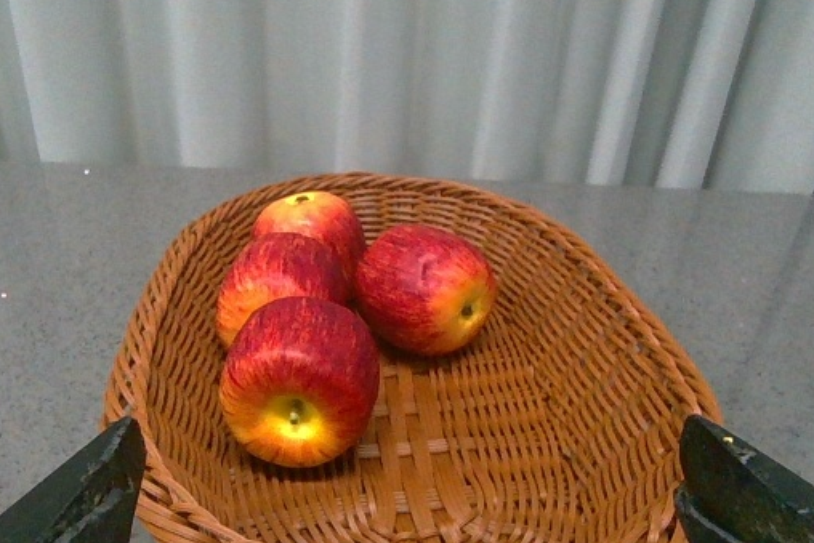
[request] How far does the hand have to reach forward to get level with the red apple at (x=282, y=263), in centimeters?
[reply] 20
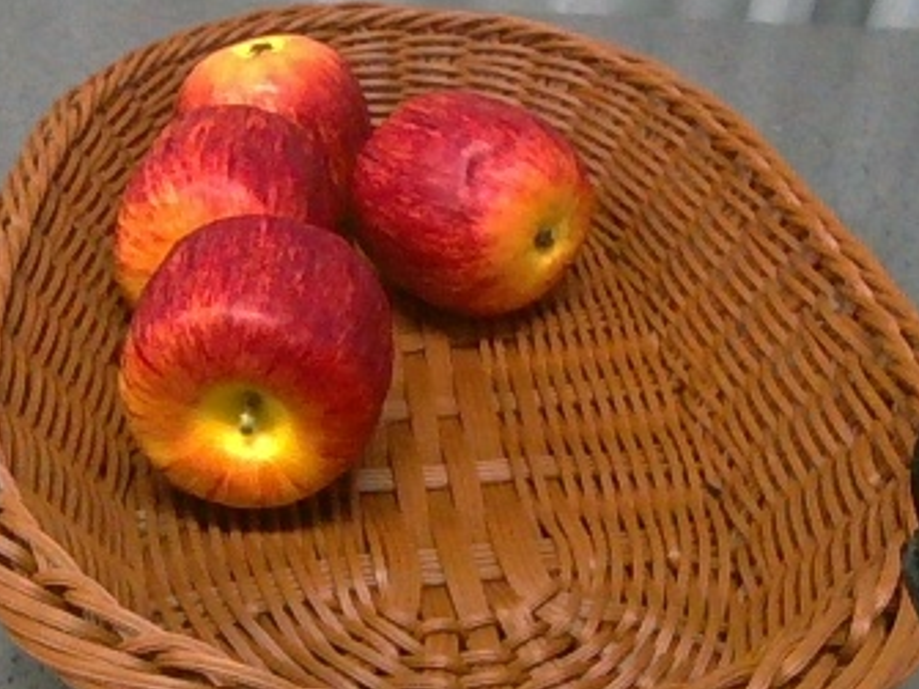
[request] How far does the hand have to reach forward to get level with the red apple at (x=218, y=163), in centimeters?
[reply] 20
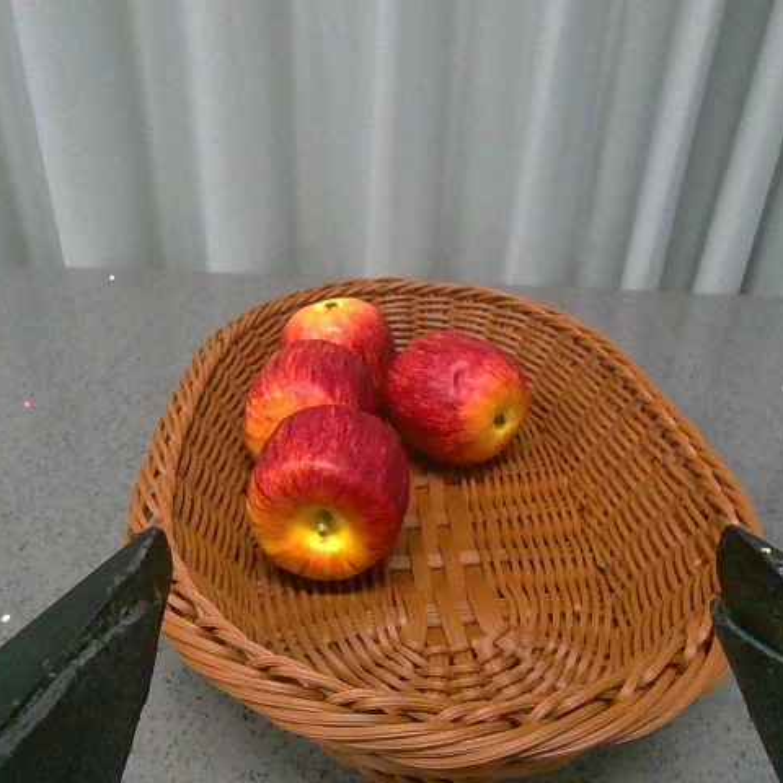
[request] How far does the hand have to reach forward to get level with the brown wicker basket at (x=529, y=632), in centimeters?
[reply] 10
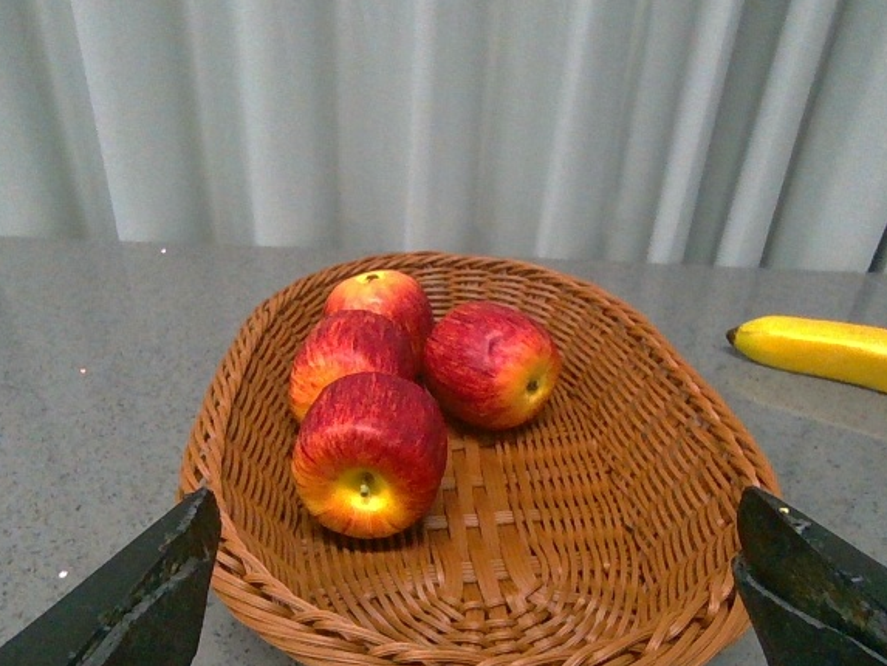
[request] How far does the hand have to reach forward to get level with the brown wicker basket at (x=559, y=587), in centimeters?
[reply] 10
